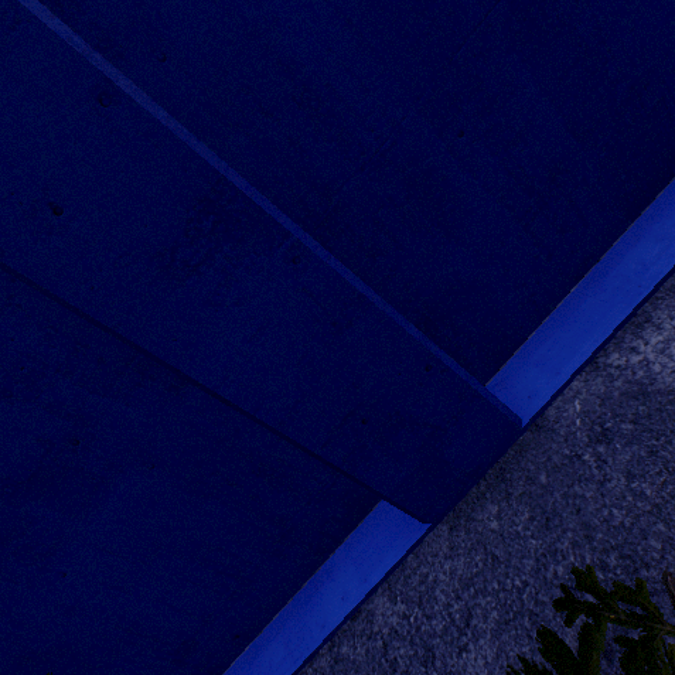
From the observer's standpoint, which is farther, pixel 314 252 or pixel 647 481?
pixel 647 481

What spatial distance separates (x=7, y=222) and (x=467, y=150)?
2.51 metres

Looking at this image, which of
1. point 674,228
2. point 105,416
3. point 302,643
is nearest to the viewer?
point 105,416

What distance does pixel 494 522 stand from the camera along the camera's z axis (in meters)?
2.92

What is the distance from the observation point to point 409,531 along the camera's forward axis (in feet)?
10.8

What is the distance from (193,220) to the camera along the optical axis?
205cm

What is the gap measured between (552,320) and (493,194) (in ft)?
3.56

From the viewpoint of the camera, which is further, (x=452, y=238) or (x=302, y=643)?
(x=302, y=643)

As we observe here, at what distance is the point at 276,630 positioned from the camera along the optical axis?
3690 millimetres

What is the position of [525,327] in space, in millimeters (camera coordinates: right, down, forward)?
(1393, -78, 3466)

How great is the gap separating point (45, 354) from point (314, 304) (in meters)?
1.60

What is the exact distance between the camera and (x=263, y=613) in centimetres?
373

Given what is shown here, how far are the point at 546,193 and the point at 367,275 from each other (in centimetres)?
135

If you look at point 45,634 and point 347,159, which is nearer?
point 347,159

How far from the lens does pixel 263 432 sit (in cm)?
313

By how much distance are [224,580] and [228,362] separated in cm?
212

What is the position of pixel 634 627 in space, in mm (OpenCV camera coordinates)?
(962, 943, 1541)

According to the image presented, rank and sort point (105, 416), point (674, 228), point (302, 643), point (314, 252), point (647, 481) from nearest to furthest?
point (314, 252), point (647, 481), point (105, 416), point (674, 228), point (302, 643)

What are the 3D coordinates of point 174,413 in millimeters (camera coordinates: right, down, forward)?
(-1064, 493, 2890)

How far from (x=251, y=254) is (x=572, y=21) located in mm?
2408

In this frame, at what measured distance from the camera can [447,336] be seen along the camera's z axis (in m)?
3.29

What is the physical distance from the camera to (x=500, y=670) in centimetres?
244

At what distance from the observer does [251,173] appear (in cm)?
252
